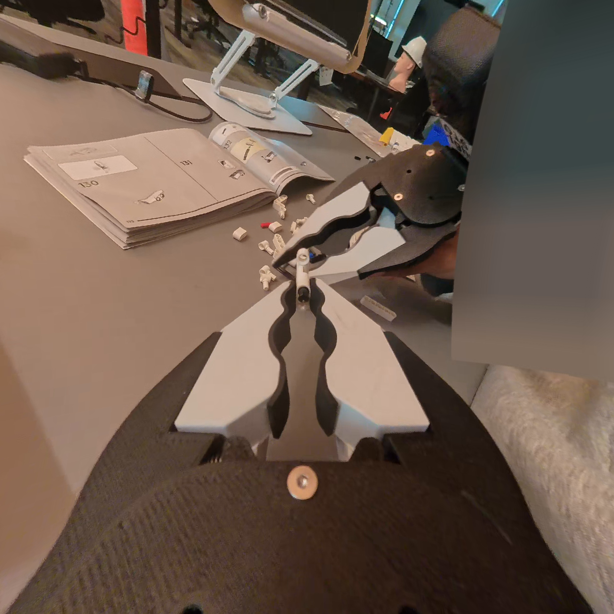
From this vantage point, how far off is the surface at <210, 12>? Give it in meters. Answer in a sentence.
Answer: Along the camera's viewing axis, the surface at <210, 12> is 3.457 meters out.
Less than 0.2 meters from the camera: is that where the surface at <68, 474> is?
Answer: yep
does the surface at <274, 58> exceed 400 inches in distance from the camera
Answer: nope
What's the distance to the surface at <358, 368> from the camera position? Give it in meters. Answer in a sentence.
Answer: The camera sees the surface at <358, 368> at a depth of 0.080 meters.
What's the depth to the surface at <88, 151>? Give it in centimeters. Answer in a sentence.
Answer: The range from the camera to the surface at <88, 151> is 23.6 centimeters.
